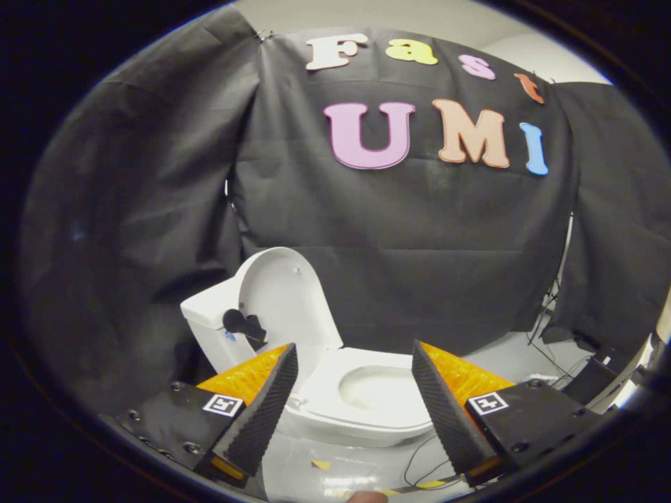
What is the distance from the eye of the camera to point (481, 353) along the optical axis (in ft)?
2.997

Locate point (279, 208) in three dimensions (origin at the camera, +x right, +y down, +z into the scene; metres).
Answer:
(-0.197, -0.173, 0.778)

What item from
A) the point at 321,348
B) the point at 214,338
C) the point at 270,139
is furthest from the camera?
the point at 270,139

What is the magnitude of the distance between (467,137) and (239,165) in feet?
2.673

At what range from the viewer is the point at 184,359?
0.450 meters

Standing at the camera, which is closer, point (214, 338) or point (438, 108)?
point (214, 338)

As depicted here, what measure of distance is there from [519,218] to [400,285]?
1.945 ft

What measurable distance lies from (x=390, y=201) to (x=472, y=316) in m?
0.664

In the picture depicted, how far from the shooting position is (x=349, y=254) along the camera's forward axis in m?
0.804

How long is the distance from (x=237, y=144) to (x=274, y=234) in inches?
16.22

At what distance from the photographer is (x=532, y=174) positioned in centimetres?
64.0

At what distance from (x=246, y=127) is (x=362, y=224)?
606 millimetres

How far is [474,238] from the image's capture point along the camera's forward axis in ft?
2.412

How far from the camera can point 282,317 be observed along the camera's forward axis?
1.756 feet

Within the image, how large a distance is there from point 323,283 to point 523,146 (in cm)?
105.8

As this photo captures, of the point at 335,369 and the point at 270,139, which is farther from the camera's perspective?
the point at 270,139

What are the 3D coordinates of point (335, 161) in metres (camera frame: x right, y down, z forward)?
(-0.006, -0.348, 0.721)

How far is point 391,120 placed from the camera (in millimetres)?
631

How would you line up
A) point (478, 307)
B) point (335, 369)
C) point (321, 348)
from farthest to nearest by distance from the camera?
point (478, 307) → point (321, 348) → point (335, 369)

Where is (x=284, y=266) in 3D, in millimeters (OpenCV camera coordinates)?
(-124, 41, 549)

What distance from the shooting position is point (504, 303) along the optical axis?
809mm

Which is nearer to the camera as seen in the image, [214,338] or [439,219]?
[214,338]

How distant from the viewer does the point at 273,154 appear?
726mm
